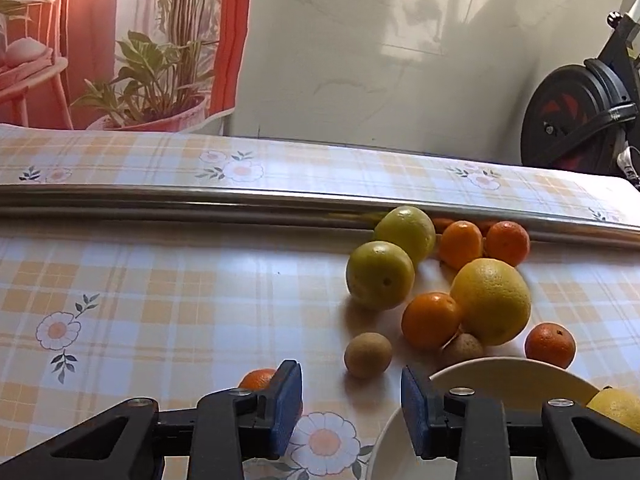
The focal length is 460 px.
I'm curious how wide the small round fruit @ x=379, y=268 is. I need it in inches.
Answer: 1.8 in
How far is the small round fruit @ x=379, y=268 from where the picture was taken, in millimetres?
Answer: 293 mm
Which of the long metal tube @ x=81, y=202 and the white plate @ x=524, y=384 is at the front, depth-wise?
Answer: the white plate
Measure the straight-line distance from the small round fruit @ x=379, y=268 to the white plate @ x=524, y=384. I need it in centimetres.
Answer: 12.1 cm
